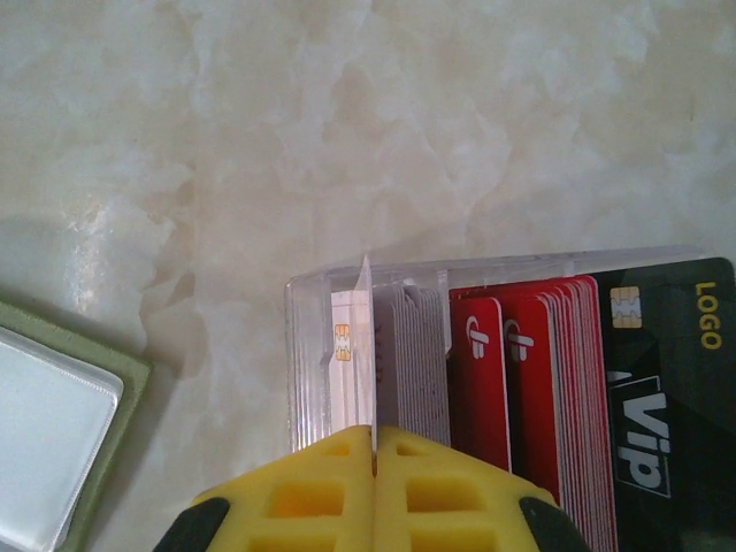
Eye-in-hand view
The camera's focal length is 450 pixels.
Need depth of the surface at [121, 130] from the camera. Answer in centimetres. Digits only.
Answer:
17.7
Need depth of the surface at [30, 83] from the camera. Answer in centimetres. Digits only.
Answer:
17.7
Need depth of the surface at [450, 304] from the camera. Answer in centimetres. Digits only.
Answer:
12.2
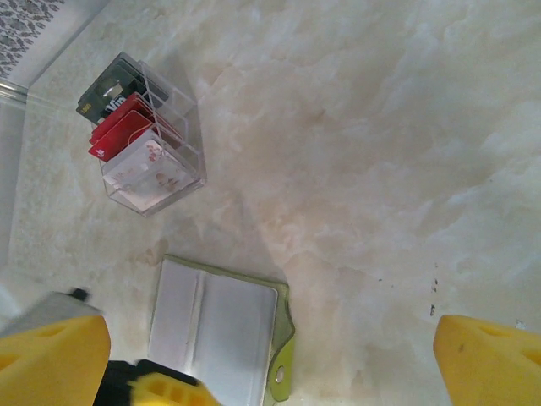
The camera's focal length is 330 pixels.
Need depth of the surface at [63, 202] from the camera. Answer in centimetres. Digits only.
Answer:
52.8
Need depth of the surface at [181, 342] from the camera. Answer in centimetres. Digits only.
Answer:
29.1
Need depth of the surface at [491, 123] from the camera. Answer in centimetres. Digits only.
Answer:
18.3
